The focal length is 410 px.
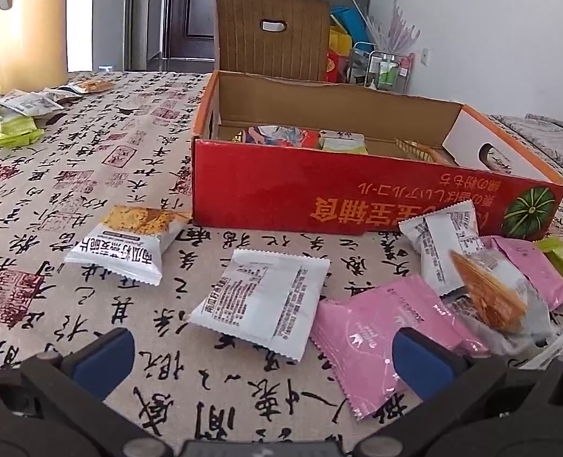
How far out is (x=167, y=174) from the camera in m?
0.365

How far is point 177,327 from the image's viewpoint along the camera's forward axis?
21.5 cm

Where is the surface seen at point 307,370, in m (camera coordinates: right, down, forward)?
(0.014, 0.074, 0.203)

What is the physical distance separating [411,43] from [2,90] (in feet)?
6.911

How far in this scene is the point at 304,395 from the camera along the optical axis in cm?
18.9

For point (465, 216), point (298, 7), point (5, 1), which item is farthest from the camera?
point (298, 7)

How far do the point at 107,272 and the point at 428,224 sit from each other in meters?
0.228

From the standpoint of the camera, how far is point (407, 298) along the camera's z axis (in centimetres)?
22.5

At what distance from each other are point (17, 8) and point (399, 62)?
2.000m

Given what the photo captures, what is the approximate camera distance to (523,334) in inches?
7.81

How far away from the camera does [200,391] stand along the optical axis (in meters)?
0.183

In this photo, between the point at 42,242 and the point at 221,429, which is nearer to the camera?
the point at 221,429

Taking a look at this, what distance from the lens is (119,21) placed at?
2.888m

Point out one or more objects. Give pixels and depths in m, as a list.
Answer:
- wooden chair (272, 30): 1.187 m
- yellow thermos jug (28, 5): 0.486 m
- red cardboard box (359, 195): 0.291 m

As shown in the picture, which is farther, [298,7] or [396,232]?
[298,7]

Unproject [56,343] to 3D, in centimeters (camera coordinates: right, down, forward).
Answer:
(-12.1, 6.2, 18.9)

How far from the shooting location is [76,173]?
348 millimetres

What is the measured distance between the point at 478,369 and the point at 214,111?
36.2 cm
